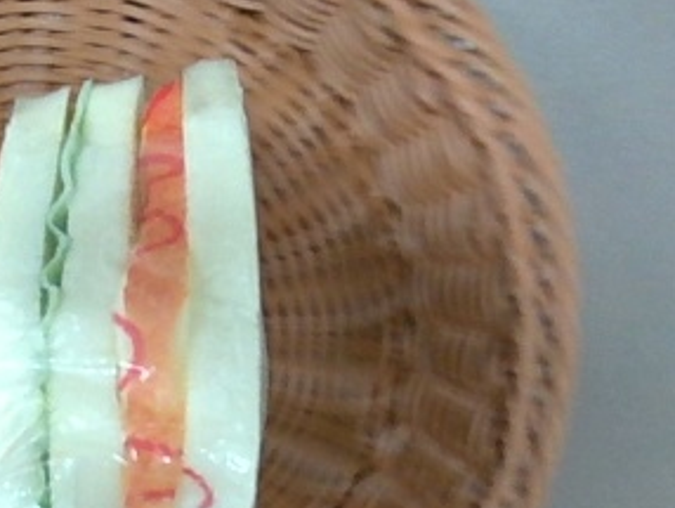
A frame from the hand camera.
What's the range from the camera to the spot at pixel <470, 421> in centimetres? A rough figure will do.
The spot at pixel <470, 421> is at a depth of 27 centimeters.
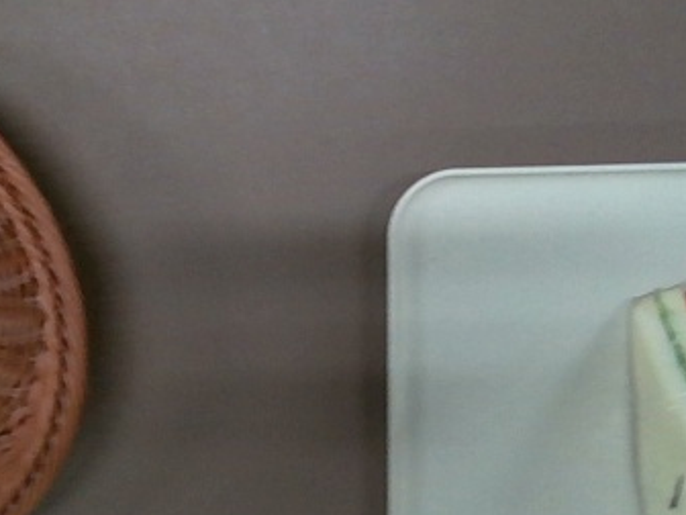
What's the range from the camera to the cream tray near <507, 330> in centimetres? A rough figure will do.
The cream tray near <507, 330> is at a depth of 43 centimeters.
